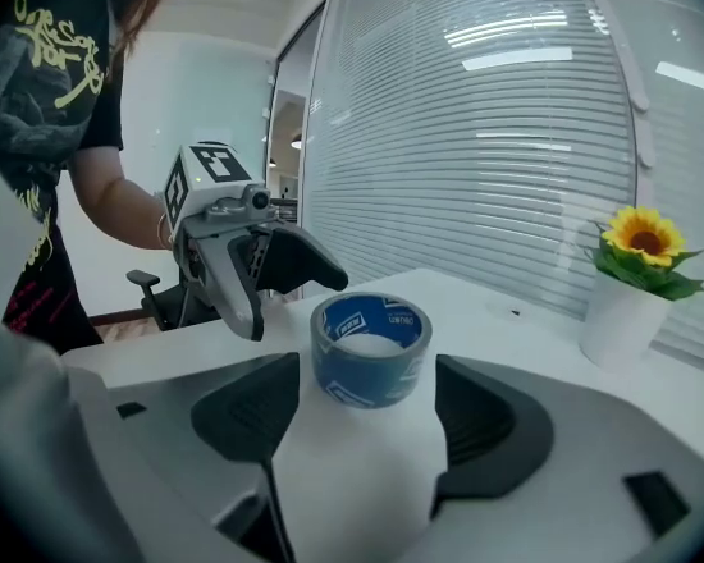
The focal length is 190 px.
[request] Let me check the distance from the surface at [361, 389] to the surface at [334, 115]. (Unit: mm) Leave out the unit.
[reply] 866
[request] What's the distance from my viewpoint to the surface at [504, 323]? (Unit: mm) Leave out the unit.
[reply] 208
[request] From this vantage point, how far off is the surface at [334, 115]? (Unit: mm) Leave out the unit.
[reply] 599
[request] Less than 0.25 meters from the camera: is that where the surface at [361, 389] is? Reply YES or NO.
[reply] YES
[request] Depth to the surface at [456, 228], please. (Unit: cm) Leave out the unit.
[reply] 38
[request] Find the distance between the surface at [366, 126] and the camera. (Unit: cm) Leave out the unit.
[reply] 50
